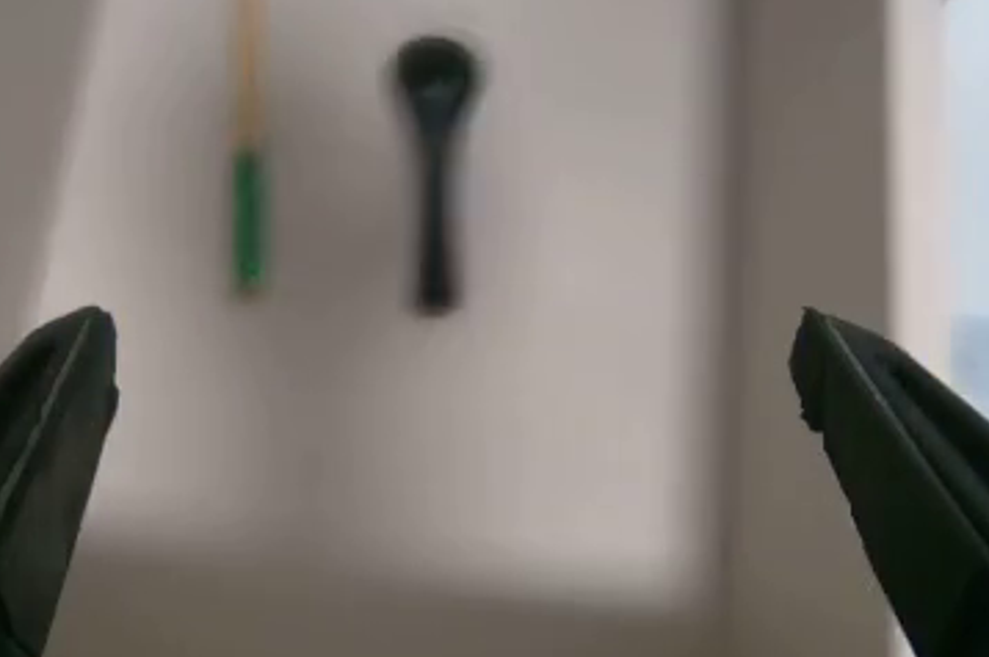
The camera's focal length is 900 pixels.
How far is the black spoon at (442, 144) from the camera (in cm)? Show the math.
Physical span ≈ 13.2 cm
Endpoints: (431, 36), (459, 297)
Span in pixels = √((459 − 431)² + (297 − 36)²) = 262 px
Distance = focal length × physical span / span in pixels = 900 × 13.2 / 262 = 45.3 cm
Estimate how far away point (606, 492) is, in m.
0.421
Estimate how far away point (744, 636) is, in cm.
39.4
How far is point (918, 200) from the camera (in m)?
0.309
